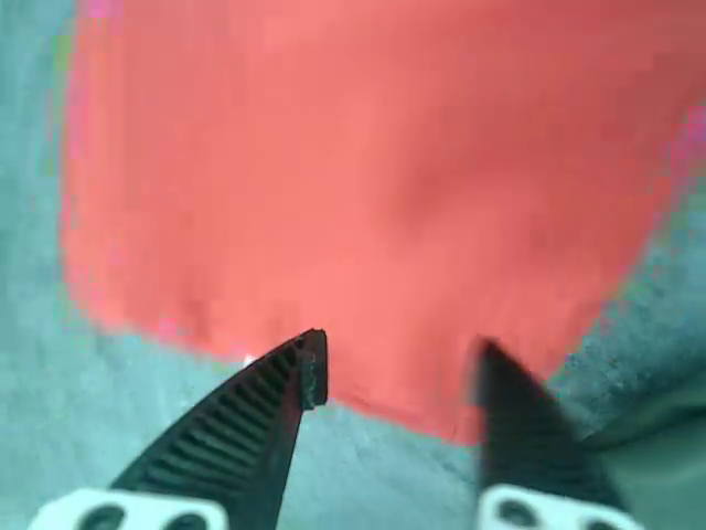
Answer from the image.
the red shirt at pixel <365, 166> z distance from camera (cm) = 16.7
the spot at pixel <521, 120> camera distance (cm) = 15.9
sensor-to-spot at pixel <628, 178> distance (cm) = 16.7
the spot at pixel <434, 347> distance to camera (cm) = 19.2
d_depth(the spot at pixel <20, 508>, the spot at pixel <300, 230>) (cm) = 7.1
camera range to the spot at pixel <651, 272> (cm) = 18.2
